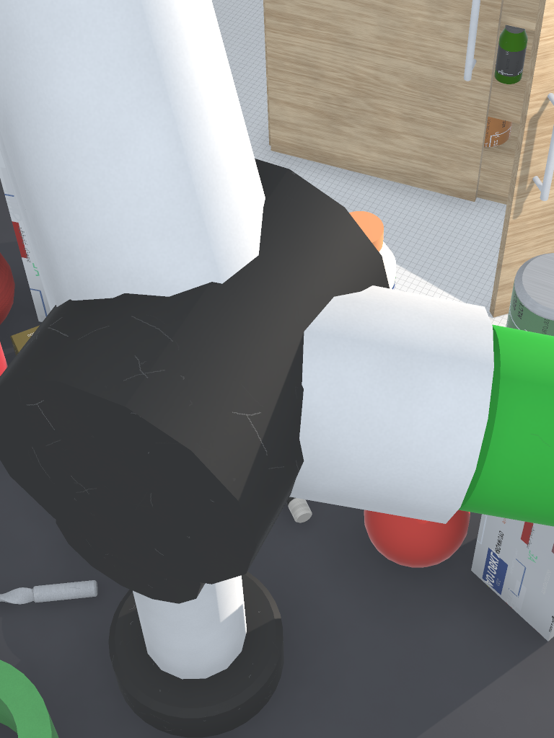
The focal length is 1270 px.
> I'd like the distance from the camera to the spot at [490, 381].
30.5 cm.
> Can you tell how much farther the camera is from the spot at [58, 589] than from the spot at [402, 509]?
44.1 cm.
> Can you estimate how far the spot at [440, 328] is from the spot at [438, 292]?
166.8 cm.
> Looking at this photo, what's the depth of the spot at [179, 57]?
28.5 cm.
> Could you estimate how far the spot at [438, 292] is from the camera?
196.1 cm.
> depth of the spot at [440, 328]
31.0 cm.
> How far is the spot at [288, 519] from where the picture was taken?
79.8 cm.
